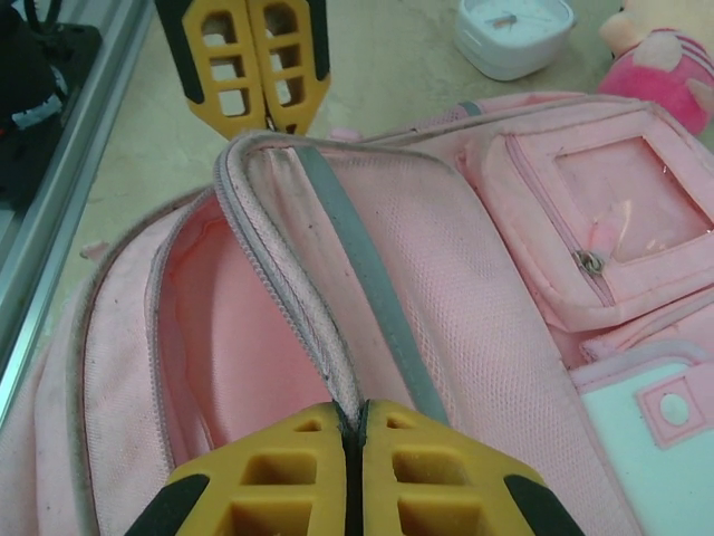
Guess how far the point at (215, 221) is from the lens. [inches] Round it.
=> 6 in.
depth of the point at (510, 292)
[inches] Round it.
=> 7 in.
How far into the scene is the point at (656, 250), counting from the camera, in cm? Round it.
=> 23 cm.
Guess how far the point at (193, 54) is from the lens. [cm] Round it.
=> 14 cm.
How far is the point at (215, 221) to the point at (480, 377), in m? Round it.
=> 0.11 m.
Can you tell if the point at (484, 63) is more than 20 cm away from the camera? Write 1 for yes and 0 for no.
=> 1
